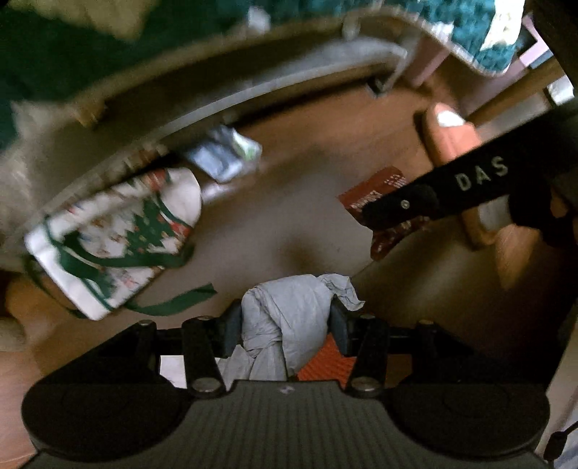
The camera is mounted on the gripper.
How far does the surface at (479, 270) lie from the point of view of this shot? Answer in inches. The surface at (479, 270) lies at roughly 14.5 in from the camera.
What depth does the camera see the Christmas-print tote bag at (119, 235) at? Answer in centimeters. The depth of the Christmas-print tote bag at (119, 235) is 25.2 cm.
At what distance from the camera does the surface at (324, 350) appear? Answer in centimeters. The z-distance from the camera to the surface at (324, 350) is 27.5 cm.
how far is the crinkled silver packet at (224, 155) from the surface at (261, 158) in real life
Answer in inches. In the real scene, the surface at (261, 158) and the crinkled silver packet at (224, 155) are separated by 1.9 in, point to point.
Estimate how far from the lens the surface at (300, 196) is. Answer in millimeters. Measured from the camera, the surface at (300, 196) is 324 mm away.
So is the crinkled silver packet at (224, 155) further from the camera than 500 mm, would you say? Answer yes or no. no
